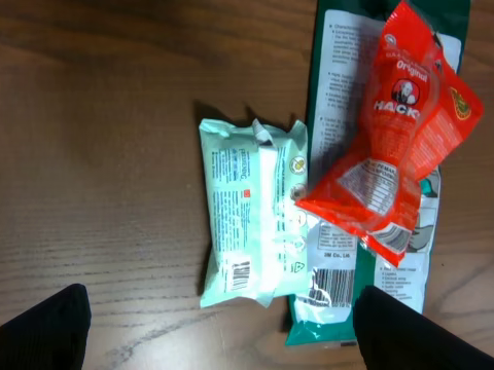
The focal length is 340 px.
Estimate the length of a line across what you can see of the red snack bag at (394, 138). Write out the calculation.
Real span ~ 14.5 cm
Edges: (344, 230), (442, 54)
Span in pixels = sqrt((442 - 344)**2 + (230 - 54)**2) = 201 px
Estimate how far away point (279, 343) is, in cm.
27.4
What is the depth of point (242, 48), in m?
0.238
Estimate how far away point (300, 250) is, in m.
0.244
